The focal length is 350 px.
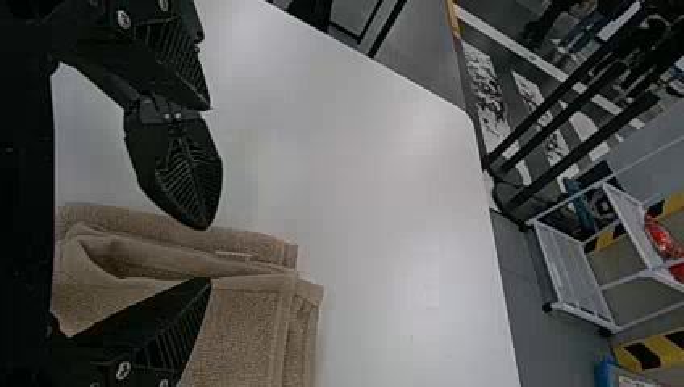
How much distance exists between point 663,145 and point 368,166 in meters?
2.144

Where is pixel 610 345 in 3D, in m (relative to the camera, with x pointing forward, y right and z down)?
(1.767, 1.341, 0.784)

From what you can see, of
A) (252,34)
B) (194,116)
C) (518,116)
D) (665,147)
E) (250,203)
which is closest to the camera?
(194,116)

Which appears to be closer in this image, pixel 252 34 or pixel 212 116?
pixel 212 116

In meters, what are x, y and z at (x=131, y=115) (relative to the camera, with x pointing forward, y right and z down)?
(0.231, -0.144, -0.051)

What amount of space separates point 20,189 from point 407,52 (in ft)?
10.812

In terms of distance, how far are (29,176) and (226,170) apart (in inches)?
10.61

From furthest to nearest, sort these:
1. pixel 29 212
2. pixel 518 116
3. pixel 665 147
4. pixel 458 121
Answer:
pixel 518 116
pixel 665 147
pixel 458 121
pixel 29 212

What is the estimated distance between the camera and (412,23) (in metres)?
3.647

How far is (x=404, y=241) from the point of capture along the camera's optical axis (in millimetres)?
413

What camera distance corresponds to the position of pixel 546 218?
221.0 cm

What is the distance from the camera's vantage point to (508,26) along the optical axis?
5.392 meters

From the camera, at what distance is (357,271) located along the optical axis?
0.358m

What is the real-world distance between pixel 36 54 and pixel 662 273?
1975 millimetres

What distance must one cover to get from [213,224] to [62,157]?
137 mm

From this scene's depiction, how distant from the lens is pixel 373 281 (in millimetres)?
359

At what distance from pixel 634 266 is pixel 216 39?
2217 millimetres

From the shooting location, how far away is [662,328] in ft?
5.246

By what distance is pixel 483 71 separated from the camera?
11.975 feet

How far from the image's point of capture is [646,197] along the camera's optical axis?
1907 millimetres

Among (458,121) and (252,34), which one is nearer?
(252,34)

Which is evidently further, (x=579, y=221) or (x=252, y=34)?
(x=579, y=221)

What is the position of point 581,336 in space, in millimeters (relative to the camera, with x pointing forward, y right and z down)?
(1731, 1169, 720)
